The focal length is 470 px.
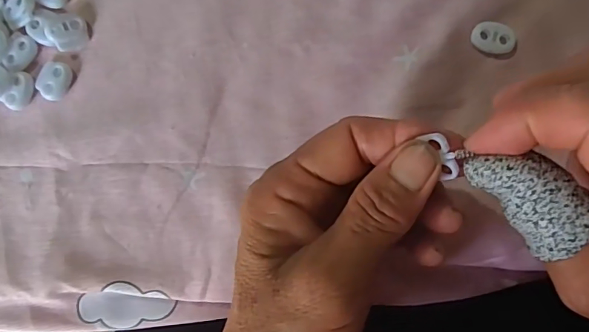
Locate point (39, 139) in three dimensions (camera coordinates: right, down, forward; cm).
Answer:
(-14.7, -1.5, 26.8)

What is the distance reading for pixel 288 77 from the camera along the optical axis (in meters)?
0.262

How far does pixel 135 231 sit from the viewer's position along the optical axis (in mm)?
263

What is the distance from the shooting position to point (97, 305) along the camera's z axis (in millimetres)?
278

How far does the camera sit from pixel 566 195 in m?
0.150

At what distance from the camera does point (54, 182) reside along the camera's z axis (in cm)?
26.6

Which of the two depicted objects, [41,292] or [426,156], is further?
[41,292]

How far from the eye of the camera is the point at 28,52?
269 mm

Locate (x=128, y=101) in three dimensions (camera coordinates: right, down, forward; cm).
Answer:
(-9.4, -3.6, 26.5)

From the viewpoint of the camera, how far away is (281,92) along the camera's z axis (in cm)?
26.2

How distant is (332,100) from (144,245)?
132 millimetres

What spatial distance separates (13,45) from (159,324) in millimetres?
183

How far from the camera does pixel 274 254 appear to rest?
0.172 meters

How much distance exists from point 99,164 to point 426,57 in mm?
191

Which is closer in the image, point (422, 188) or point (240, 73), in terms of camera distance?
point (422, 188)

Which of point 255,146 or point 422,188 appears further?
point 255,146

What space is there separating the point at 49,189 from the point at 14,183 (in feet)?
0.069

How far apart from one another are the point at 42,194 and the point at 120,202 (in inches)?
1.82

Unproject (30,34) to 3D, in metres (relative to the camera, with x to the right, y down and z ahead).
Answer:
(-0.152, -0.076, 0.268)

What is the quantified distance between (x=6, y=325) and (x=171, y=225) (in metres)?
0.120

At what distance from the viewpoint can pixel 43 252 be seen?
0.263m
